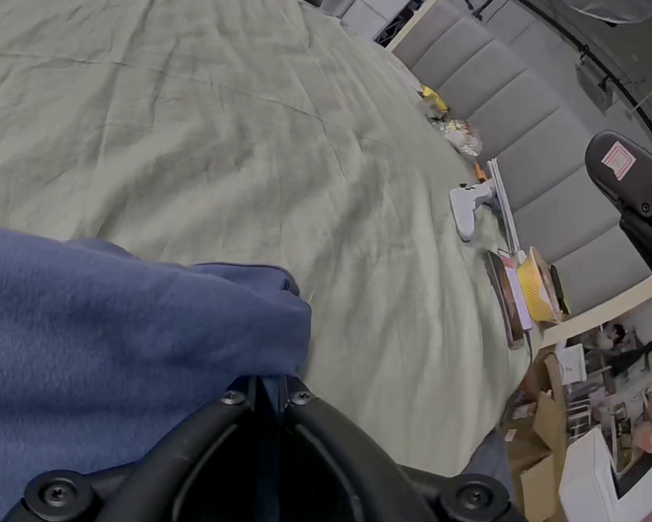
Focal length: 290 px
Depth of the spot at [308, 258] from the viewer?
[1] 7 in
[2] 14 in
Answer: 1
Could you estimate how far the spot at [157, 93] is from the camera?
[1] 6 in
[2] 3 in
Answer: 1
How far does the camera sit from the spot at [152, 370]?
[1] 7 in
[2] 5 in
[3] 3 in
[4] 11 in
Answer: 3
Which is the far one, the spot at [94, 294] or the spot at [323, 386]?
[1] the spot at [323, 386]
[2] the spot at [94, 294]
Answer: 1
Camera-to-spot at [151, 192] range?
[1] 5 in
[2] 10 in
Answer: 1
